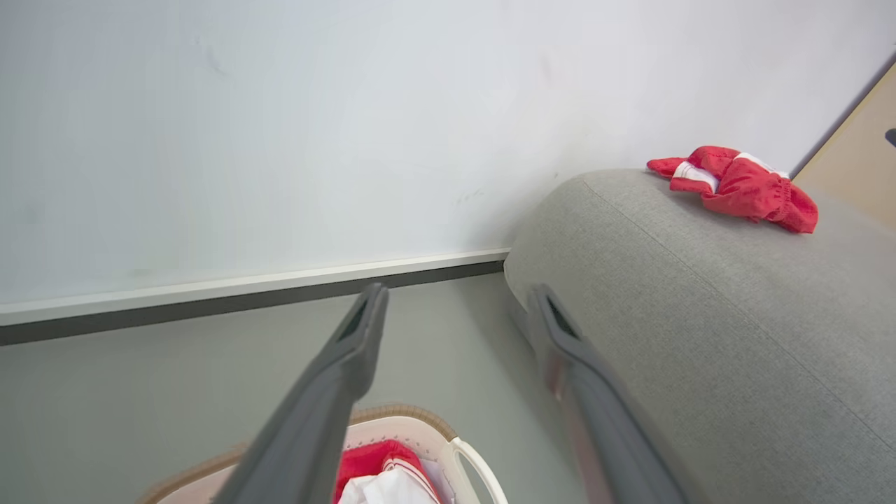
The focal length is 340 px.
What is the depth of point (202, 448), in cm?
40.2
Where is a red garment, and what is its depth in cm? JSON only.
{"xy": [751, 191], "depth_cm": 39.8}
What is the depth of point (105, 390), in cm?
41.5
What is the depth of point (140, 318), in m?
0.483
